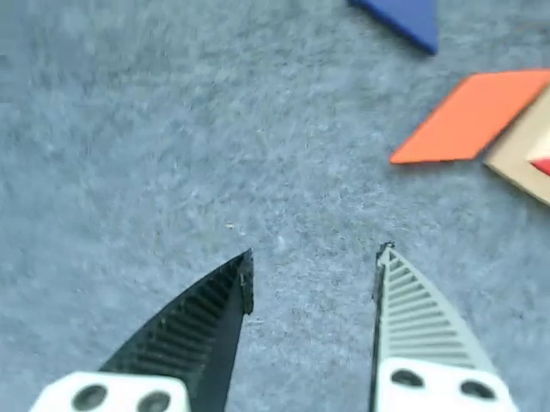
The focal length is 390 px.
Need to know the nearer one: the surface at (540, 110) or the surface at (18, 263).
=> the surface at (540, 110)
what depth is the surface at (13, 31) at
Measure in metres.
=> approx. 0.19 m
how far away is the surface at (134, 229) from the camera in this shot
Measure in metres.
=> approx. 0.20 m
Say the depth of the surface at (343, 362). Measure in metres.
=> approx. 0.20 m
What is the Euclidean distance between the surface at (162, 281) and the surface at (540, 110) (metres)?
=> approx. 0.19 m
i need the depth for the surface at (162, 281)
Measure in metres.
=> approx. 0.21 m
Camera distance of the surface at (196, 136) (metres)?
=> approx. 0.19 m
